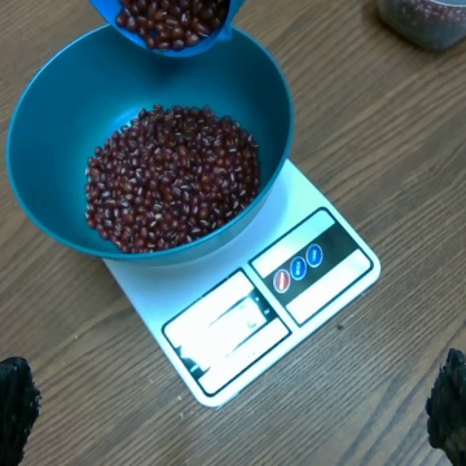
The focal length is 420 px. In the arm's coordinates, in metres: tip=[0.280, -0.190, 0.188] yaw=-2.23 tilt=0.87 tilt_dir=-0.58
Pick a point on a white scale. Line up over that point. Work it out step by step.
White scale: at (229, 306)
Going straight down, the gripper lands at: (265, 405)
Error right in the image ≈ -0.023 m
Error up in the image ≈ 0.061 m
Image right, in the arm's axes = (cos(yaw), sin(yaw)) = (cos(-2.23), sin(-2.23)) = (-0.612, -0.790)
Image up, in the arm's axes = (-sin(yaw), cos(yaw)) = (0.790, -0.612)
Move = error right × image right + error up × image up = -0.023 × (-0.612, -0.790) + 0.061 × (0.790, -0.612) = (0.062, -0.019) m
Target = tip + move = (0.280, -0.190) + (0.062, -0.019) = (0.342, -0.209) m
Distance to move = √(0.062² + (-0.019)²) = 0.065 m
Lined up to begin with (within 0.02 m)? 0.065 ≥ 0.02, so no
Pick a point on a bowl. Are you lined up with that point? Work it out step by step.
Bowl: at (105, 79)
Going straight down, the gripper lands at: (265, 405)
Error right in the image ≈ -0.106 m
Error up in the image ≈ 0.207 m
Image right, in the arm's axes = (cos(yaw), sin(yaw)) = (cos(-2.23), sin(-2.23)) = (-0.612, -0.790)
Image up, in the arm's axes = (-sin(yaw), cos(yaw)) = (0.790, -0.612)
Move = error right × image right + error up × image up = -0.106 × (-0.612, -0.790) + 0.207 × (0.790, -0.612) = (0.228, -0.043) m
Target = tip + move = (0.280, -0.190) + (0.228, -0.043) = (0.508, -0.233) m
Distance to move = √(0.228² + (-0.043)²) = 0.232 m
Lined up (within 0.02 m)? 0.232 ≥ 0.02, so no
